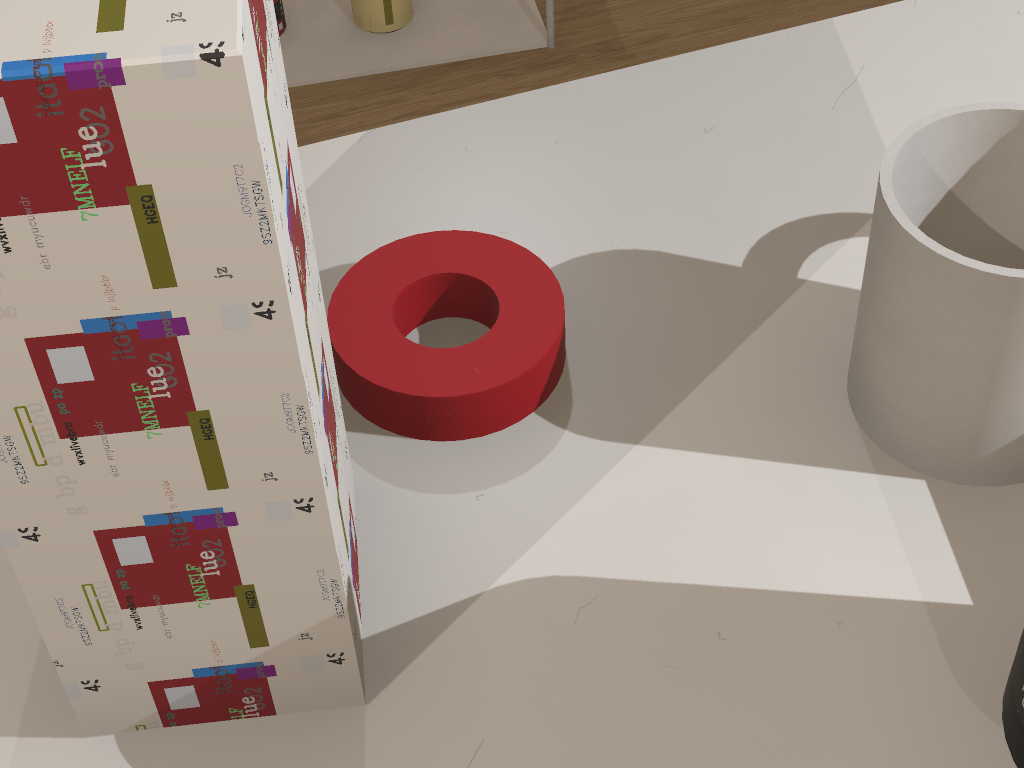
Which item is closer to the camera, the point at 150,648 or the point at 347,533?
the point at 150,648

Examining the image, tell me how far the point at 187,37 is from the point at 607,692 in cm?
21.3

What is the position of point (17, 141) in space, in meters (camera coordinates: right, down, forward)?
(-0.085, -0.042, 0.286)

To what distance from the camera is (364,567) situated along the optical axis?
45.5cm

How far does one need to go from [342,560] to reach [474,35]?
1.875m

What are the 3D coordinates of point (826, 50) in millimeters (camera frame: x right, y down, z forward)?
(114, -121, 607)

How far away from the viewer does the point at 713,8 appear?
87.89 inches

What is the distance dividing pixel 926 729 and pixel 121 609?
0.198 metres

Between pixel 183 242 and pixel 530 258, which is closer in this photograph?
pixel 183 242

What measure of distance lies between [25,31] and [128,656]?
0.169m

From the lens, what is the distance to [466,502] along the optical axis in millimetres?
469

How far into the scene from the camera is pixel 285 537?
37.2 cm

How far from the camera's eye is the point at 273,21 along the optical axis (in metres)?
0.354

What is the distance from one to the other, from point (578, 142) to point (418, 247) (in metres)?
0.091

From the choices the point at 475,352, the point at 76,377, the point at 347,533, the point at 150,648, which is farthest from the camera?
the point at 475,352

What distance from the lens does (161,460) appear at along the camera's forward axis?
34.9 cm

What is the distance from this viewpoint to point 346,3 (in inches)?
89.09

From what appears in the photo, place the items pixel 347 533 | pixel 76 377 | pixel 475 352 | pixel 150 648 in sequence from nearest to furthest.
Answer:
pixel 76 377, pixel 150 648, pixel 347 533, pixel 475 352

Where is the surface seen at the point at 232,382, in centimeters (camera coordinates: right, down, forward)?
(-5.6, 0.0, 33.4)

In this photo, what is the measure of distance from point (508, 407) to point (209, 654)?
12.3 centimetres

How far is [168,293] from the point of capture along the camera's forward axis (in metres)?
0.315

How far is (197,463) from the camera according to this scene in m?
0.351
